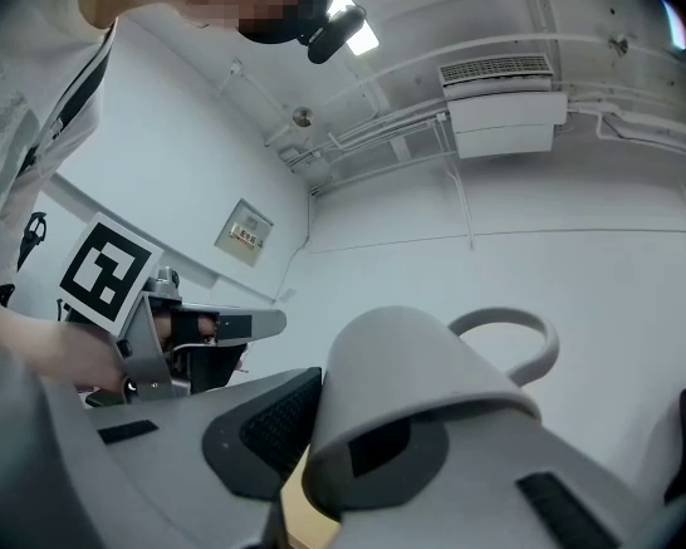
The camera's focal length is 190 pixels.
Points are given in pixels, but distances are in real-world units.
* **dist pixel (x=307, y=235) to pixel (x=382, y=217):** 0.99 meters
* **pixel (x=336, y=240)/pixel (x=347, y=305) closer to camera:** pixel (x=347, y=305)
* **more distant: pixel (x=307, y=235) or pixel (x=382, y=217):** pixel (x=307, y=235)
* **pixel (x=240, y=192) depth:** 1.62 meters
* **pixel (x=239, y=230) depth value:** 1.63 meters
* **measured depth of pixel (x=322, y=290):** 1.80 meters
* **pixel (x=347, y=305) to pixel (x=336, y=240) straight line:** 0.77 meters
